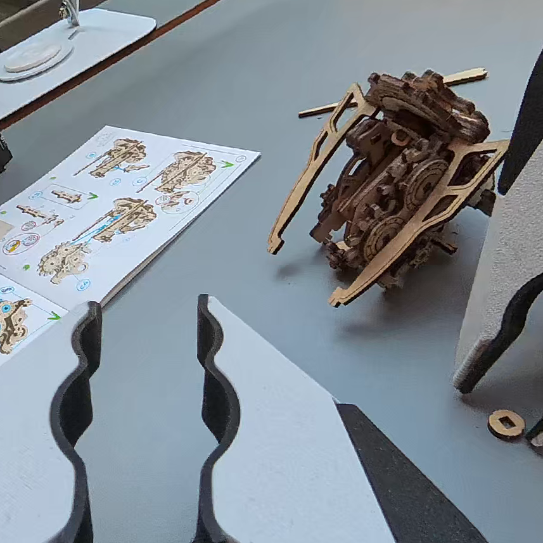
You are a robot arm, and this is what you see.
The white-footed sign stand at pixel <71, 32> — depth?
Around 55.2 centimeters.
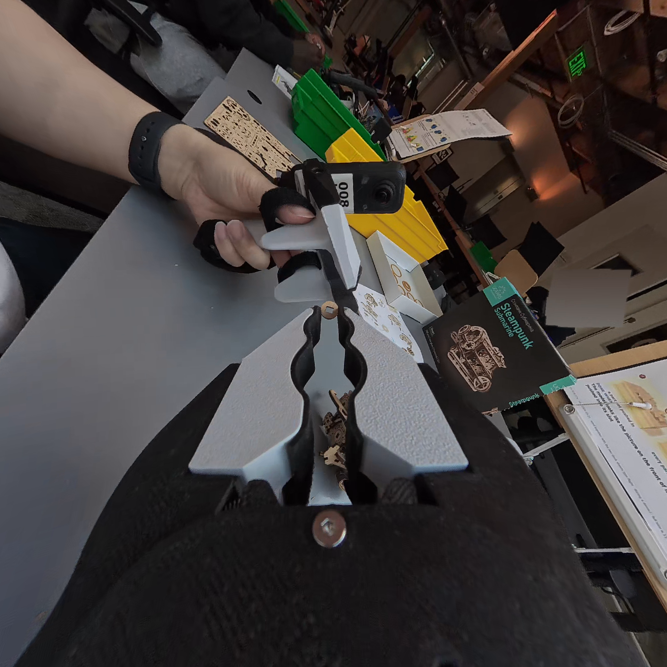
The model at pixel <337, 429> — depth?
Around 23.9 centimeters.
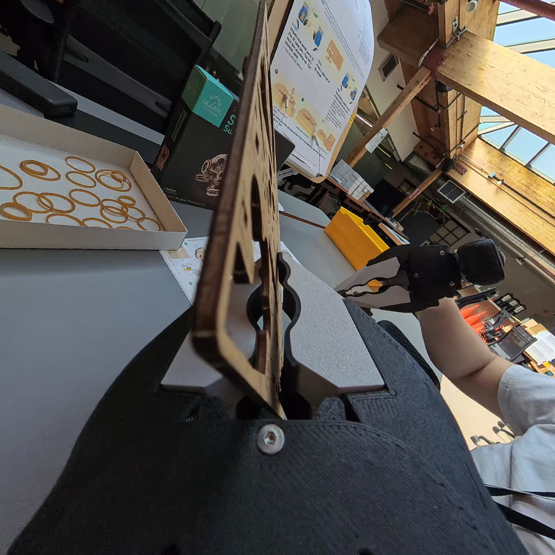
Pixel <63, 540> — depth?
Around 3.8 centimeters.
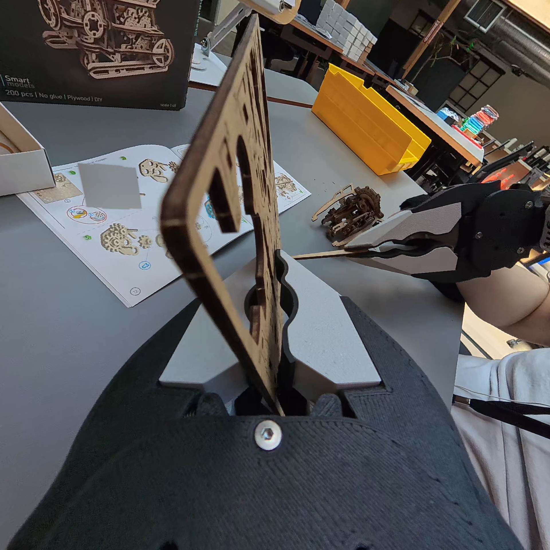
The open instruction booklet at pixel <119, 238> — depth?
Around 18.4 centimeters.
